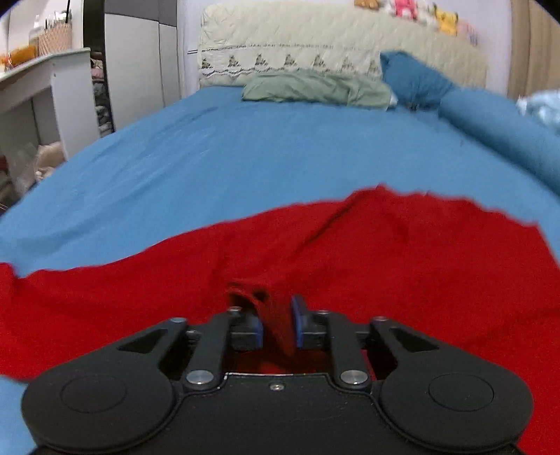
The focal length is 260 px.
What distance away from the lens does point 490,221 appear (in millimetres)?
254

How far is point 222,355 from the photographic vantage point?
0.237ft

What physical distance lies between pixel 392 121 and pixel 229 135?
546mm

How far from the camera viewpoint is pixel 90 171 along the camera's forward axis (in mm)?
355

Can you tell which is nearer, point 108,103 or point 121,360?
point 121,360

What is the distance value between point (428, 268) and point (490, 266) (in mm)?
81

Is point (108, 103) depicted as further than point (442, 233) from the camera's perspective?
Yes

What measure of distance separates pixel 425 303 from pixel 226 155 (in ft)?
1.153

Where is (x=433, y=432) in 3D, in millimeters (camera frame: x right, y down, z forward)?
(34, 41, 37)

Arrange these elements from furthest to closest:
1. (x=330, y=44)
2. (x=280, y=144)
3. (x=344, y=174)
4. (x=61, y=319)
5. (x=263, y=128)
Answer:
1. (x=330, y=44)
2. (x=263, y=128)
3. (x=280, y=144)
4. (x=344, y=174)
5. (x=61, y=319)

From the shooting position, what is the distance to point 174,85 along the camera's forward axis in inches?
48.87

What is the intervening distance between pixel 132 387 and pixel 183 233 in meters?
0.191

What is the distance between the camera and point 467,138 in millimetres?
670

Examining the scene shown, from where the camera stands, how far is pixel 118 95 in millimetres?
822

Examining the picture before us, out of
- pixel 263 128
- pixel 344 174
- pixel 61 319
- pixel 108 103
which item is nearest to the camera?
pixel 61 319

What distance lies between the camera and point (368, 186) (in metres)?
0.321

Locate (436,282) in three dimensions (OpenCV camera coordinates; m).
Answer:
(0.128, 0.032, 0.179)

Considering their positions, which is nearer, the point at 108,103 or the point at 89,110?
the point at 89,110

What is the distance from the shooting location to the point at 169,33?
39.38 inches

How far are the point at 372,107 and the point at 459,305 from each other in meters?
0.964

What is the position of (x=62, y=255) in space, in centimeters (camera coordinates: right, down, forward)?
(-21.8, 1.2, 19.6)

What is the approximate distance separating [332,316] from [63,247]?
27.2cm

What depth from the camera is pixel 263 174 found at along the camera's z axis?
1.111ft
